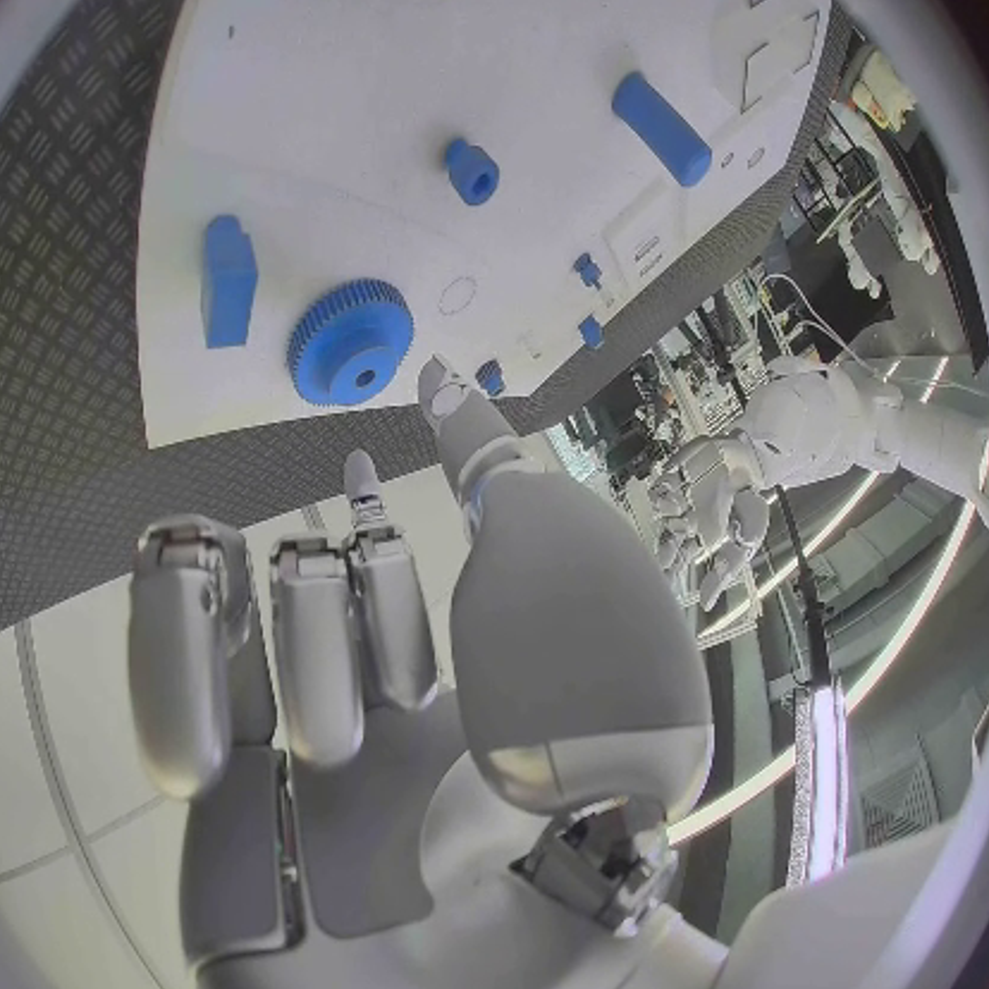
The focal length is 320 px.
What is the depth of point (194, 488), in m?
0.16
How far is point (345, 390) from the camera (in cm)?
13.9
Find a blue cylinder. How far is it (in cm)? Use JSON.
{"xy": [471, 170], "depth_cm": 7.3}
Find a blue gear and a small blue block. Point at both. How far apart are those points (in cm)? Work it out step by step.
Blue gear: pixel (352, 342), depth ~ 12.4 cm
Small blue block: pixel (228, 259), depth ~ 6.1 cm
Offset in the image plane ~ 1.6 cm
Depth offset = 12.4 - 6.1 = 6.3 cm
Distance = sqrt(offset in the image plane**2 + depth offset**2) = sqrt(1.6**2 + 6.3**2) = 6.5 cm
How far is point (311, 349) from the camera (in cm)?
11.9
